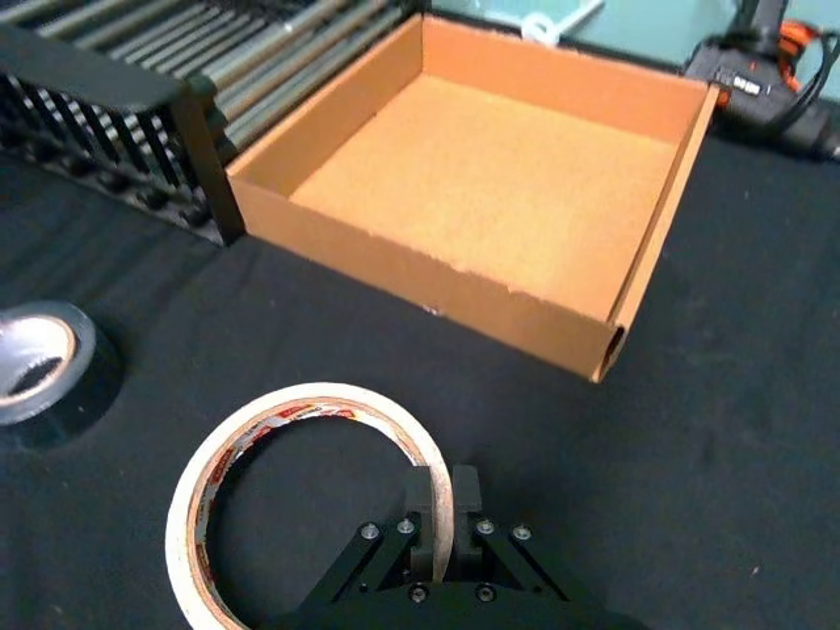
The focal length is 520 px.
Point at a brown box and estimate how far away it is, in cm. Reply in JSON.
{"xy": [491, 177], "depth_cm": 30.7}
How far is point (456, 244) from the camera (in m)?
0.27
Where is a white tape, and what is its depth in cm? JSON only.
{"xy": [295, 403], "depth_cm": 19.8}
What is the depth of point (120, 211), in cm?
29.5
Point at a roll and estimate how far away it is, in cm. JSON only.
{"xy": [74, 370], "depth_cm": 20.2}
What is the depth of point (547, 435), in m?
0.21
